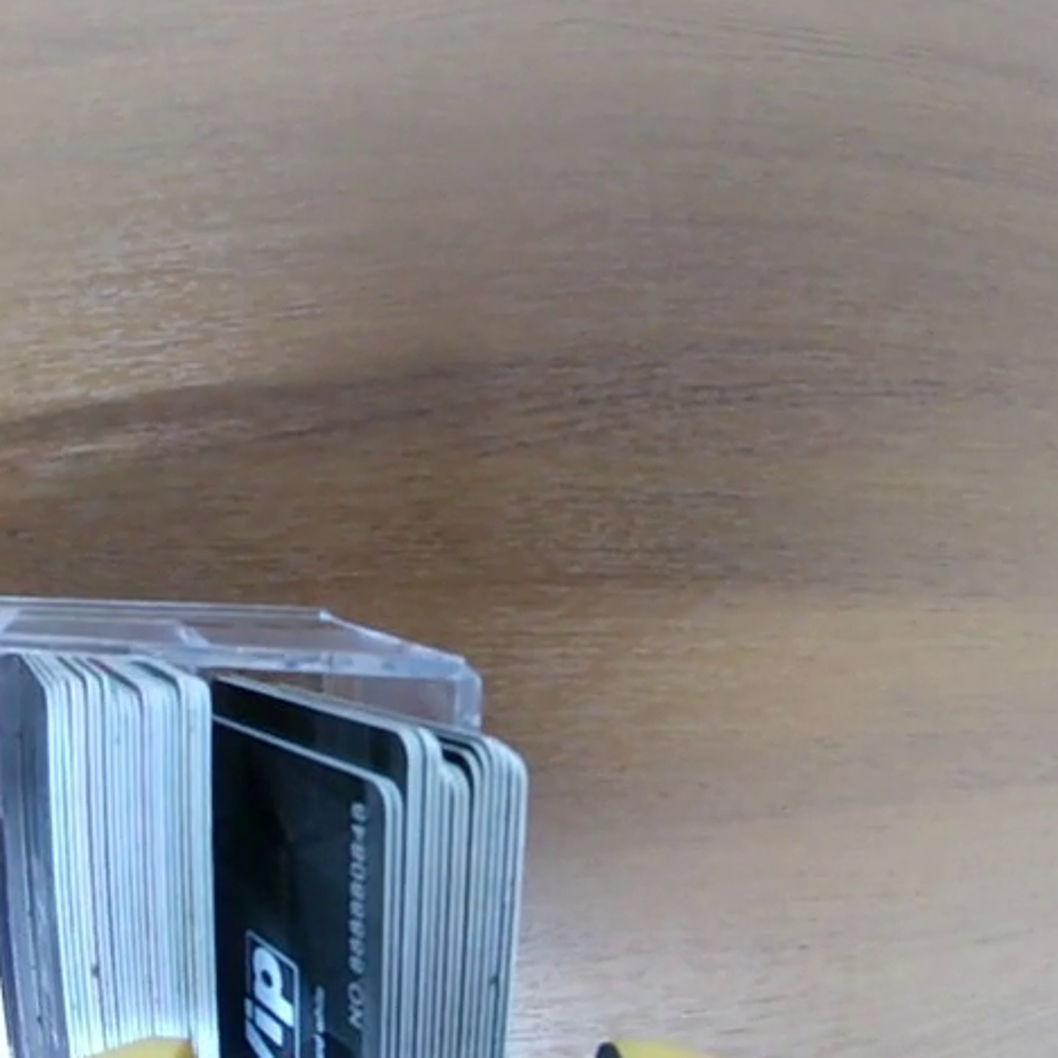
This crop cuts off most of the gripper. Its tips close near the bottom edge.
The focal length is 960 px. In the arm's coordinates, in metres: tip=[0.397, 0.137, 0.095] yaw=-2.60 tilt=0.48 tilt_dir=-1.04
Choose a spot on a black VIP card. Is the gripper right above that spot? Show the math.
Black VIP card: pixel (301, 964)
Spot straight below the gripper: (451, 1008)
Gap right in the image ≈ -0.019 m
Gap up in the image ≈ 0.002 m
Image right, in the arm's axes = (cos(yaw), sin(yaw)) = (cos(-2.60), sin(-2.60)) = (-0.857, -0.516)
Image up, in the arm's axes = (-sin(yaw), cos(yaw)) = (0.516, -0.857)
Move = gap right · image right + gap up · image up = -0.019 · (-0.857, -0.516) + 0.002 · (0.516, -0.857) = (0.017, 0.008) m
Target = tip + move = (0.397, 0.137) + (0.017, 0.008) = (0.414, 0.145) m
Length of the move = √(0.017² + 0.008²) = 0.019 m
Lined up (within 0.02 m)? 0.019 < 0.02, so yes
